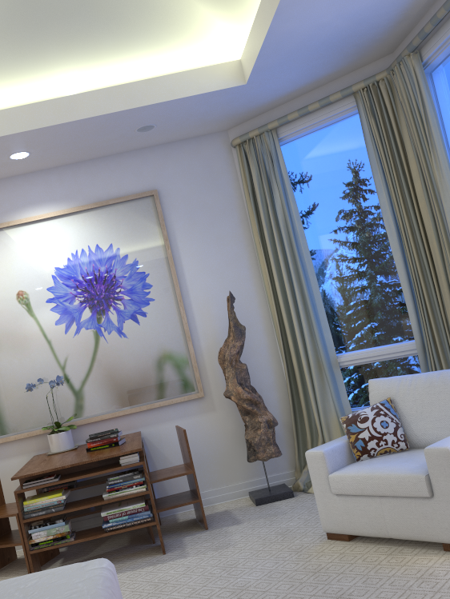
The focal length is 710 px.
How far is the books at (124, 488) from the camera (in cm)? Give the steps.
Endpoints: (102, 494), (146, 484)
Real size ≈ 25.4 cm
Apparent size = √((146 - 102)² + (494 - 484)²) = 45 px
Depth = focal length × real size / apparent size = 710 × 25.4 / 45 = 400.8 cm
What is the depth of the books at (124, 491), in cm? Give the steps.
Endpoints: (102, 497), (147, 487)
Real size ≈ 25.7 cm
Apparent size = √((147 - 102)² + (497 - 487)²) = 46 px
Depth = focal length × real size / apparent size = 710 × 25.7 / 46 = 396.7 cm
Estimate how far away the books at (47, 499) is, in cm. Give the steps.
Endpoints: (23, 503), (70, 492)
Real size ≈ 27.7 cm
Apparent size = √((70 - 23)² + (503 - 492)²) = 48 px
Depth = focal length × real size / apparent size = 710 × 27.7 / 48 = 409.7 cm
